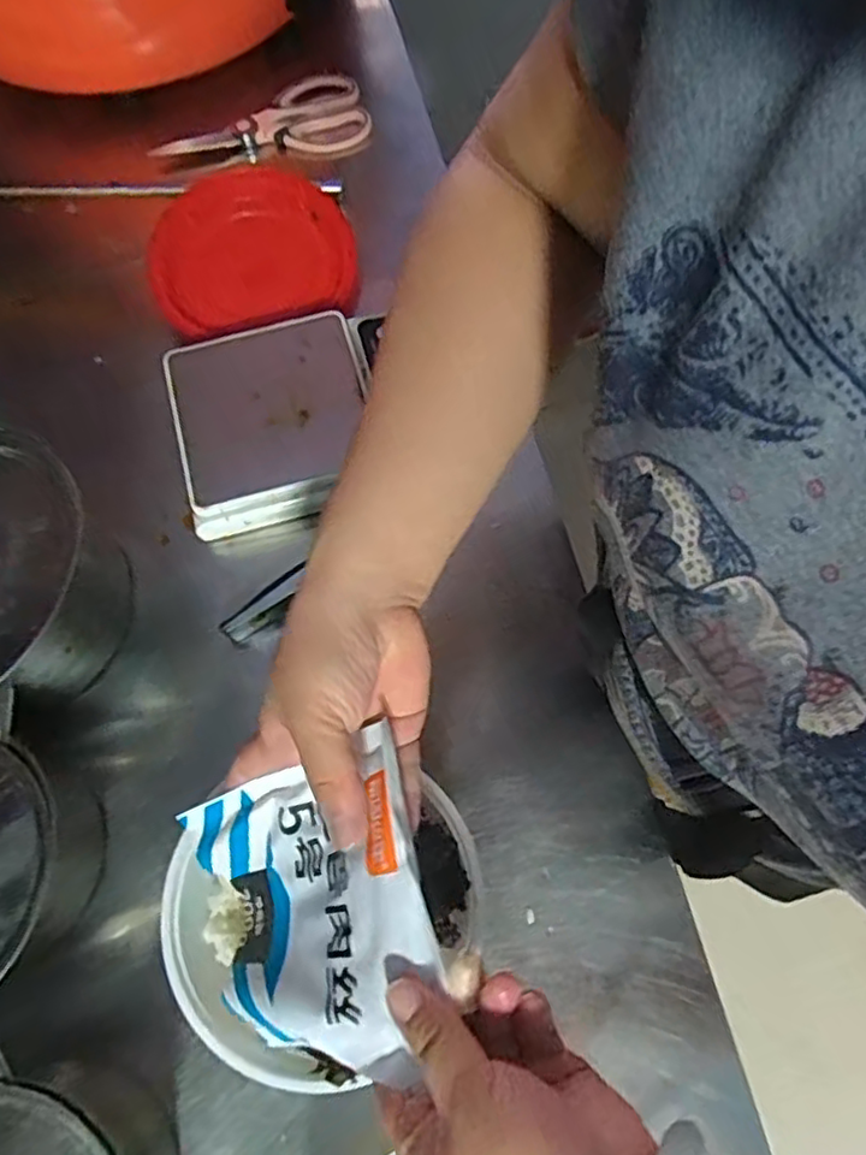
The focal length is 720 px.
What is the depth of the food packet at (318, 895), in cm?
33.1
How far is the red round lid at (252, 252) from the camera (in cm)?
59.9
